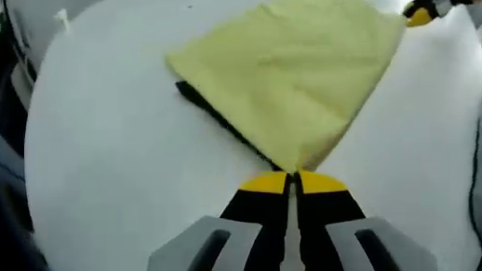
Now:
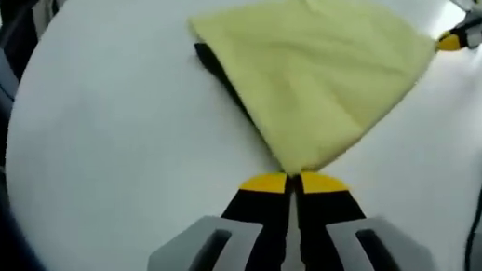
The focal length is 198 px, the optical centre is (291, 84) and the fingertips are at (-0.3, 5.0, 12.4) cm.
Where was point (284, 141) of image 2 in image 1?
[277, 149]
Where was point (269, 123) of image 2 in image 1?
[260, 138]
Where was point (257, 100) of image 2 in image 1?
[244, 120]
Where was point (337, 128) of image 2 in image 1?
[322, 125]
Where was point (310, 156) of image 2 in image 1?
[303, 156]
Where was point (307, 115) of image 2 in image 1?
[291, 122]
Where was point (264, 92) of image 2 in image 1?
[249, 111]
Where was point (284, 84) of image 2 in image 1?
[264, 98]
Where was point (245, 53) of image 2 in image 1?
[222, 78]
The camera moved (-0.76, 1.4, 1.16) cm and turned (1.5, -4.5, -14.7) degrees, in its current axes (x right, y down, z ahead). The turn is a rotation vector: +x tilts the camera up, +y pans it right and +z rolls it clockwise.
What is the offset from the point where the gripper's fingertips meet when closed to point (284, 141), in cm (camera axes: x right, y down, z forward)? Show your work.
In image 1: (277, 149)
Lens distortion: too large to triangulate
Depth by eye ≈ 13.5 cm
Right of the camera = (x - centre x) · depth / focal length = (284 - 291) · 13.5 / 198 = -0.5 cm
Down from the camera = (y - centre y) · depth / focal length = (141 - 84) · 13.5 / 198 = 3.9 cm
Offset = (right, down, depth) - fingertips = (-0.5, 3.9, 13.5) - (-0.3, 5.0, 12.4) = (-0.2, -1.1, 1.1) cm
If I closed now, would that point be between the fingertips? maybe
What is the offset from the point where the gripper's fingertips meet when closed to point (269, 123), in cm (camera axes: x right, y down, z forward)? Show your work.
In image 1: (260, 138)
Lens distortion: too large to triangulate
Depth by eye ≈ 14.5 cm
Right of the camera = (x - centre x) · depth / focal length = (269 - 291) · 14.5 / 198 = -1.6 cm
Down from the camera = (y - centre y) · depth / focal length = (123 - 84) · 14.5 / 198 = 2.9 cm
Offset = (right, down, depth) - fingertips = (-1.6, 2.9, 14.5) - (-0.3, 5.0, 12.4) = (-1.3, -2.1, 2.1) cm
If I closed now, would that point be between the fingertips? no
